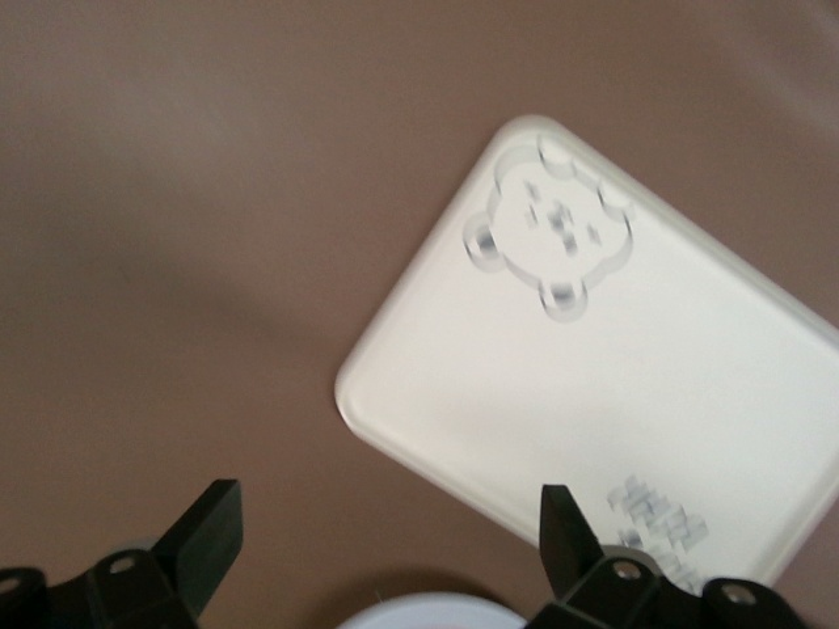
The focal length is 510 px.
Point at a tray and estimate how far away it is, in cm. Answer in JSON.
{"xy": [618, 395], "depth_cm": 39.0}
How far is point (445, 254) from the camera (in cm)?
37.5
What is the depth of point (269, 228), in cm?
37.0
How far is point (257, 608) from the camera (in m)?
0.40
